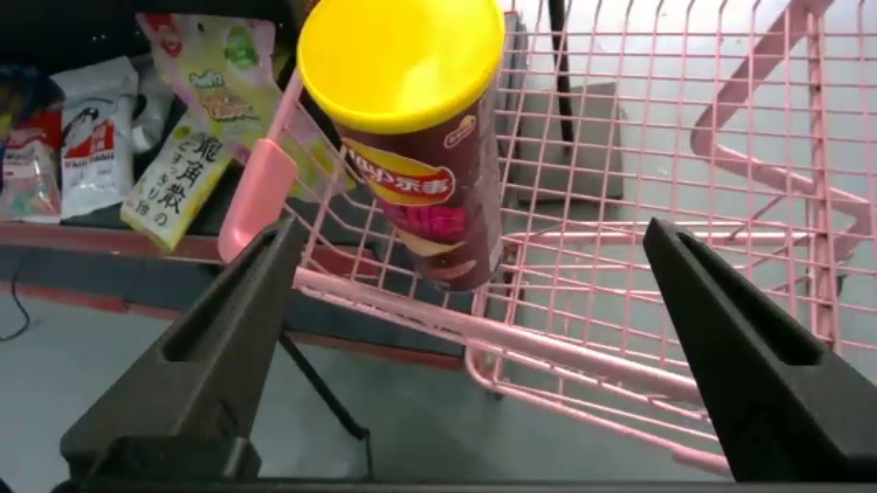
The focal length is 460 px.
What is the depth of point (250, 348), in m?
0.090
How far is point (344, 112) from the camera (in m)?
0.145
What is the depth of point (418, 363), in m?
0.852
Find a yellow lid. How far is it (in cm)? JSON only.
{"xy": [400, 56], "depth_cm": 14.9}
